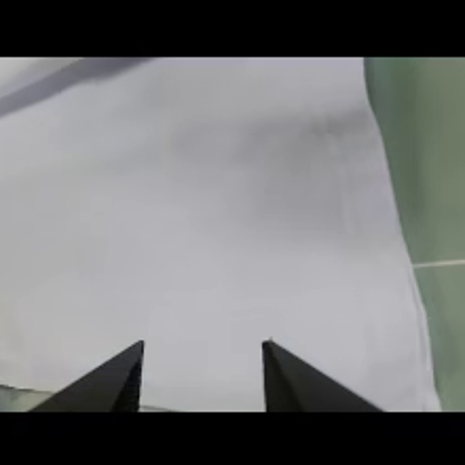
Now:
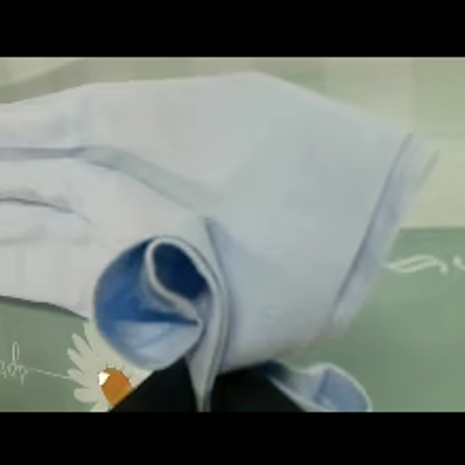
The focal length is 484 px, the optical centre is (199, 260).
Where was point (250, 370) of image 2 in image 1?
on the gripper
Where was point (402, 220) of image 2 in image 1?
out of view
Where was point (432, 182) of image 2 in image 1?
out of view
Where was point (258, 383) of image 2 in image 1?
on the gripper
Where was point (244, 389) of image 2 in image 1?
on the gripper
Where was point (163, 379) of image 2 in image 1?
on the gripper
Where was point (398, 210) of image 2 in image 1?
out of view
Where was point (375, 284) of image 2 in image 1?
out of view
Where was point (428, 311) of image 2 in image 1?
out of view
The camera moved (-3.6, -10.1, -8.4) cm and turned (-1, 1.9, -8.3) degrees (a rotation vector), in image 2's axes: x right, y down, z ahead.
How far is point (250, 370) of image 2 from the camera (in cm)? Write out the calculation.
Same point in image 1: it moves with the camera, so can't triangulate
Estimated depth ≈ 15.8 cm
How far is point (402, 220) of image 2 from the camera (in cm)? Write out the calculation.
Same point in image 1: out of view, so can't triangulate
Estimated depth ≈ 23.9 cm
